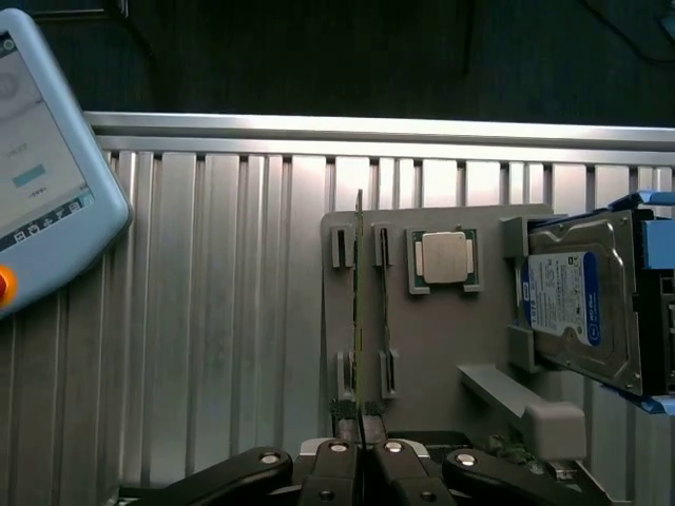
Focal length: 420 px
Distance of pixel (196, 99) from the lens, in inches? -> 49.0 in, roughly.
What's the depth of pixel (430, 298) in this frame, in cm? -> Around 36.7 cm.
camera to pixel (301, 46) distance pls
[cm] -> I'd estimate 125.8 cm.
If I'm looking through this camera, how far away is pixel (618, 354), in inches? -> Around 9.2 in.
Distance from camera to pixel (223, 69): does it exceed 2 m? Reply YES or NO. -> NO.
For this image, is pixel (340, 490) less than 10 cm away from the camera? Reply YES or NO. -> YES.
